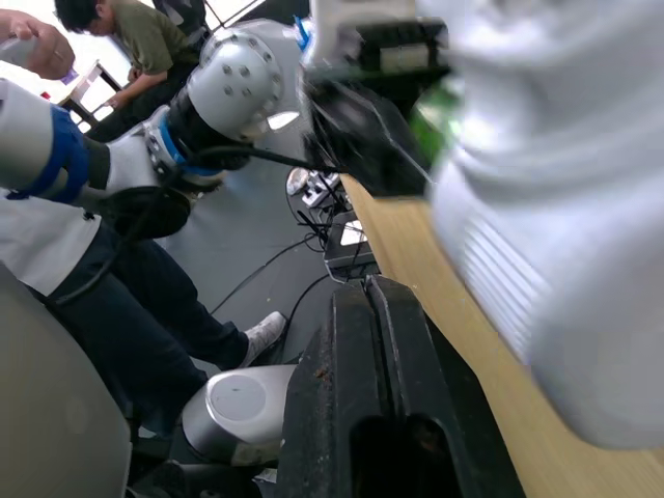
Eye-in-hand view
what is the distance from camera to point [315, 21] minus the distance to point [407, 363]
Use meters. About 0.075 metres.
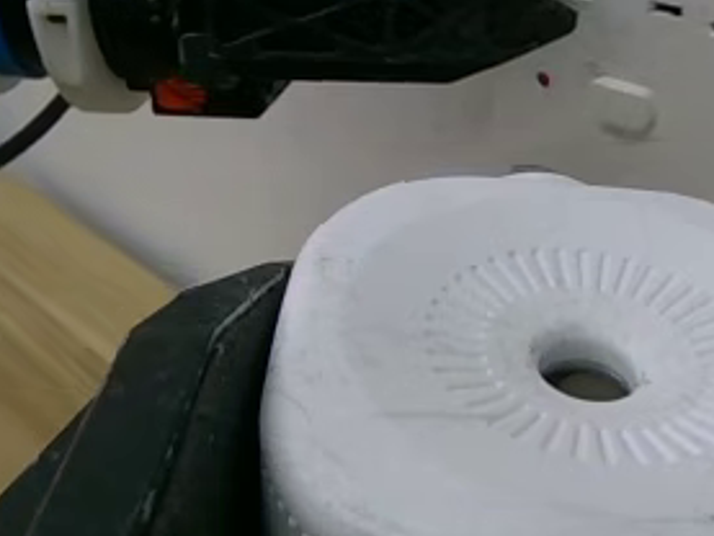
what is the distance from camera to point [68, 305] minus the distance to point [171, 459]
Use meters. About 0.474 metres.
